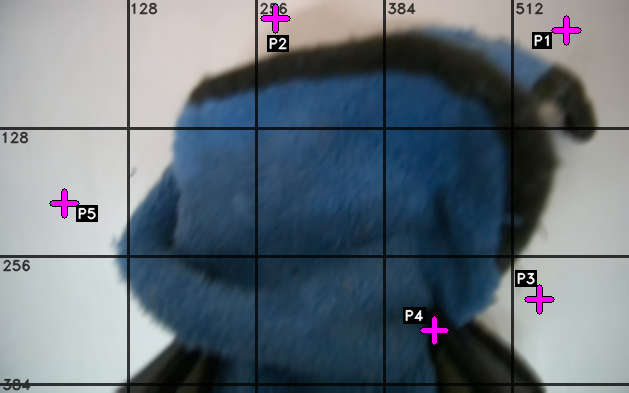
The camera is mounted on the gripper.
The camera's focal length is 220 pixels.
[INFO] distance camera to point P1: 103 mm
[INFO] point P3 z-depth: 102 mm
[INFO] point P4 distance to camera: 73 mm
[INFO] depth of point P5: 117 mm
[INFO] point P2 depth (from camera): 112 mm
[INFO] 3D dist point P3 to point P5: 241 mm
